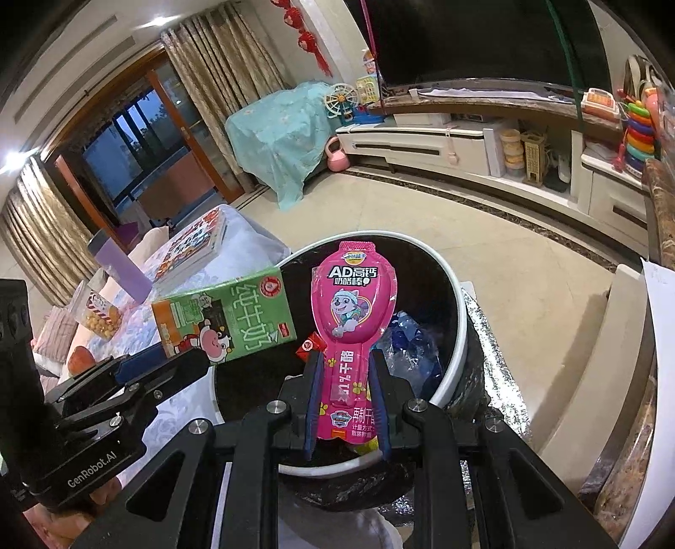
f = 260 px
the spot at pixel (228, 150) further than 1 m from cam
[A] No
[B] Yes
B

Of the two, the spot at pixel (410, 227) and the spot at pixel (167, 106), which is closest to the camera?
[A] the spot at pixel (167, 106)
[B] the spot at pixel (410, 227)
B

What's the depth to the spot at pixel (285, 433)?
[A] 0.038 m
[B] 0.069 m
B

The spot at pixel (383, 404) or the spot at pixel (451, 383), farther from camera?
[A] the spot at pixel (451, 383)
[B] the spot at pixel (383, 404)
A

